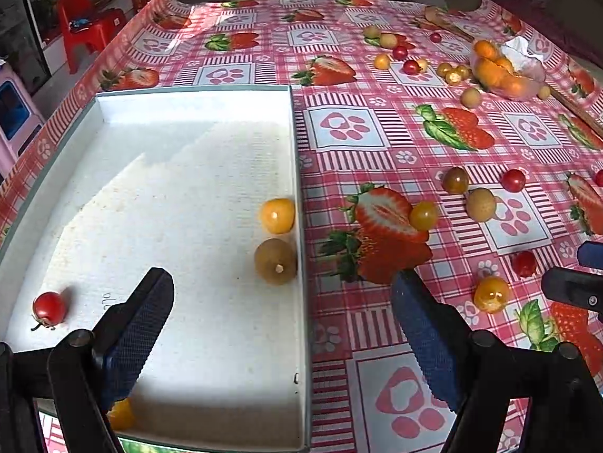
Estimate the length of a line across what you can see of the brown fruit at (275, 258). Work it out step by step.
Real size: about 2.7 cm
Edges: (275, 238), (275, 284)
Size in the image = 284 - 238 = 46 px
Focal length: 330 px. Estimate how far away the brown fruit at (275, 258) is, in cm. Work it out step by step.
Depth = focal length * real size / size in the image = 330 * 2.7 / 46 = 19.4 cm
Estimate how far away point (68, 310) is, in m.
0.17
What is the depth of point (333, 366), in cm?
15.9
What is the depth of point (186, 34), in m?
0.51
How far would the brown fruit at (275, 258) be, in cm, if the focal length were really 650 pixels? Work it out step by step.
Depth = focal length * real size / size in the image = 650 * 2.7 / 46 = 38.2 cm
